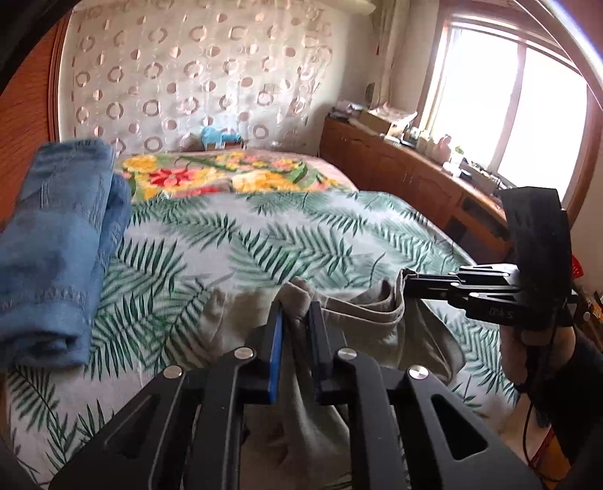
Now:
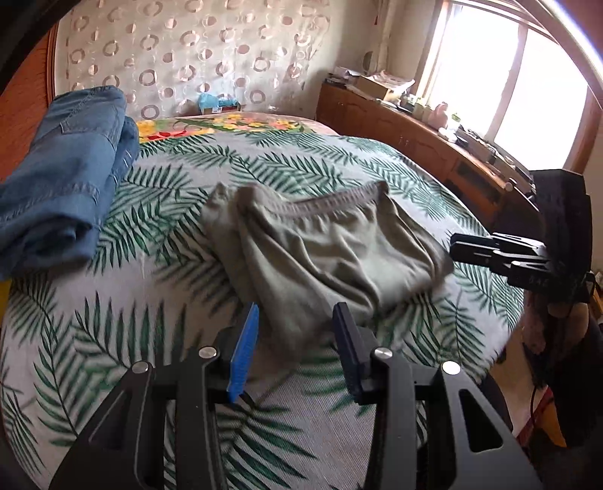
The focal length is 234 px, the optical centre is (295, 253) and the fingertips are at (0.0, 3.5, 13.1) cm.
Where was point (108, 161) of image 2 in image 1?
[91, 250]
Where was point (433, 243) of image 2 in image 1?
[452, 344]
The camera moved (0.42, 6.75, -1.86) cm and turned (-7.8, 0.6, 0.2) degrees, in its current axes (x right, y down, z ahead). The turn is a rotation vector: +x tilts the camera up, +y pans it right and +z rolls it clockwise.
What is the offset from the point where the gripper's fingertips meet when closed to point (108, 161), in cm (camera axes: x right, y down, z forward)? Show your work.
Match in image 1: (91, 250)
Lens distortion: too large to triangulate
Depth by eye ≈ 15.9 cm
Right of the camera ≈ -18.3 cm
Down from the camera ≈ -9.0 cm
From the fingertips = (right, down, depth) - fingertips = (-18.3, -9.0, 15.9) - (0.0, 3.5, 13.1) = (-18.3, -12.5, 2.8) cm
If I closed now, would that point be between the fingertips? no
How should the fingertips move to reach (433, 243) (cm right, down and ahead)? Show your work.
Match in image 1: (452, 344)
Lens distortion: too large to triangulate
Depth by eye ≈ 20.2 cm
Right of the camera ≈ 13.6 cm
Down from the camera ≈ -1.0 cm
From the fingertips = (right, down, depth) - fingertips = (13.6, -1.0, 20.2) - (0.0, 3.5, 13.1) = (13.6, -4.5, 7.1) cm
If I closed now, would that point be between the fingertips? no
